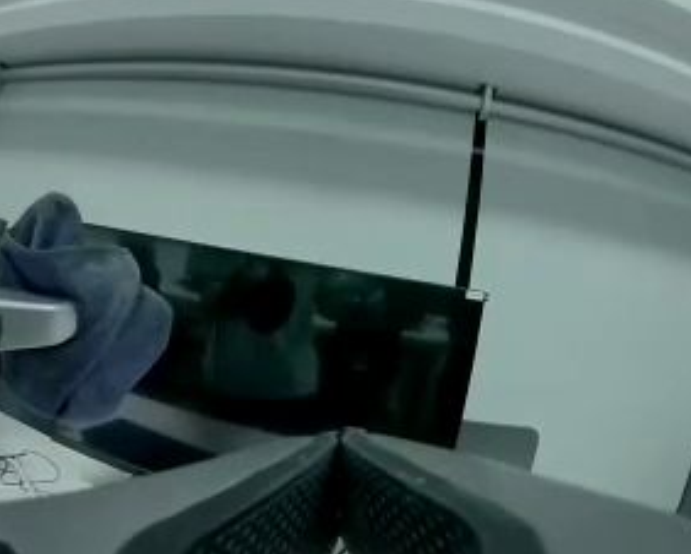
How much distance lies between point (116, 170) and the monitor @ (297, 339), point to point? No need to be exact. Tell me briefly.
Straight line: 871 mm.
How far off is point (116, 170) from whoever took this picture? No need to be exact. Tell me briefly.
959 mm.
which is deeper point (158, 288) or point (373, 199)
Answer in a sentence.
Point (373, 199) is more distant.
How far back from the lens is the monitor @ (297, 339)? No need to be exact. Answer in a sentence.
It's roughly 473 mm from the lens.
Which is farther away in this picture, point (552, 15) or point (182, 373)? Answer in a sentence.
I'd go with point (552, 15).
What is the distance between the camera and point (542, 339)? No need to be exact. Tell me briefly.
Maybe 856 mm.
